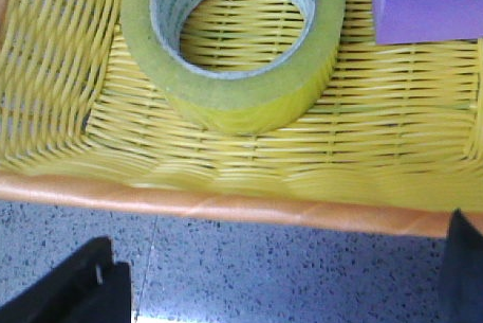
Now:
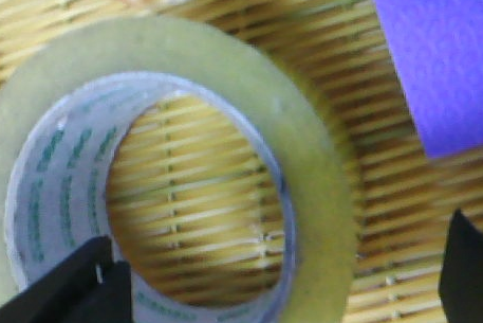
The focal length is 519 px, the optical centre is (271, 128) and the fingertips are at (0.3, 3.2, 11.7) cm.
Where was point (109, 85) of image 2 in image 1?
out of view
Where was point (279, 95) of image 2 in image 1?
out of view
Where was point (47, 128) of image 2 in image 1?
out of view
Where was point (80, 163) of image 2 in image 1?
out of view
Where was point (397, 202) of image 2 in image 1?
[353, 72]
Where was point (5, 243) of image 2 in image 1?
out of view
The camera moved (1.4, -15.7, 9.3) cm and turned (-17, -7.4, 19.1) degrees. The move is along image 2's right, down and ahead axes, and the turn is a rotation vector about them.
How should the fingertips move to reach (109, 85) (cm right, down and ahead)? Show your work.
Same point in image 1: out of view, so can't triangulate
Depth ≈ 14.0 cm
Right of the camera = (x - centre x) · depth / focal length = (109 - 271) · 14.0 / 519 = -4.4 cm
Down from the camera = (y - centre y) · depth / focal length = (85 - 128) · 14.0 / 519 = -1.2 cm
From the fingertips = (right, down, depth) - fingertips = (-4.4, -1.2, 14.0) - (0.3, 3.2, 11.7) = (-4.7, -4.4, 2.3) cm
Would the fingertips close on that exact spot? no
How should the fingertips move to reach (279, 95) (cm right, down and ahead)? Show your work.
Same point in image 1: out of view, so can't triangulate
Depth ≈ 12.7 cm
Right of the camera = (x - centre x) · depth / focal length = (279 - 271) · 12.7 / 519 = 0.2 cm
Down from the camera = (y - centre y) · depth / focal length = (95 - 128) · 12.7 / 519 = -0.8 cm
From the fingertips = (right, down, depth) - fingertips = (0.2, -0.8, 12.7) - (0.3, 3.2, 11.7) = (-0.1, -4.0, 1.0) cm
Would the fingertips close on that exact spot? no
